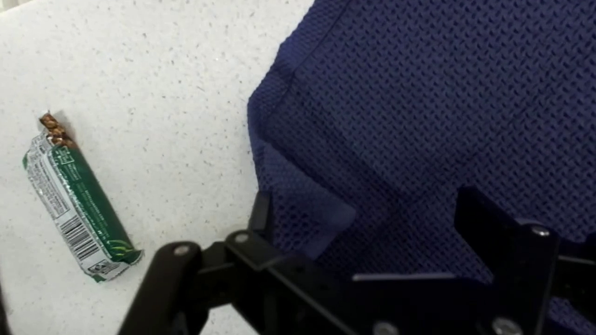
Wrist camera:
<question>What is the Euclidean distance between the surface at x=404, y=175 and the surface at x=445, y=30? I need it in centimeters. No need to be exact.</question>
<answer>About 8 cm</answer>
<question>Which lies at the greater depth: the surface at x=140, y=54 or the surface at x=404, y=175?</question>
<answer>The surface at x=140, y=54</answer>
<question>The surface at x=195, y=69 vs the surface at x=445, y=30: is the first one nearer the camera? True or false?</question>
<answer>False</answer>
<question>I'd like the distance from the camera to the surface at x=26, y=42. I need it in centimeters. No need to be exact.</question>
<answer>About 25 cm</answer>
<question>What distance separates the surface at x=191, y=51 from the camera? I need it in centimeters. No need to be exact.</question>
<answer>About 22 cm</answer>
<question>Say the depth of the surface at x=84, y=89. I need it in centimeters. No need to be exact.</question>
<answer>About 25 cm</answer>
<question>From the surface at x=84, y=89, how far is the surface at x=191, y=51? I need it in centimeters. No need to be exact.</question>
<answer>About 9 cm</answer>
